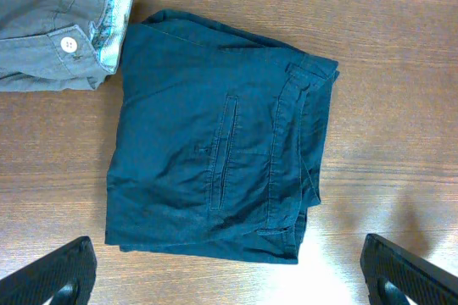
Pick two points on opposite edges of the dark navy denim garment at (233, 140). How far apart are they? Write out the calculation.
Actual size ≈ 24.9 cm
Edges: (119, 127), (321, 151)
Size in the image = √((321 − 119)² + (151 − 127)²) = 203 px
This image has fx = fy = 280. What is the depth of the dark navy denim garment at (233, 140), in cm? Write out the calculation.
Depth = focal length × actual size ÷ size in the image = 280 × 24.9 ÷ 203 = 34.3 cm
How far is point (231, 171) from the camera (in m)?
0.331
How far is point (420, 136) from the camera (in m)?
0.407
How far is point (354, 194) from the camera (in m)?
0.388
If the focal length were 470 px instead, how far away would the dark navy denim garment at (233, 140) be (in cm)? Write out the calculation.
Depth = focal length × actual size ÷ size in the image = 470 × 24.9 ÷ 203 = 57.7 cm
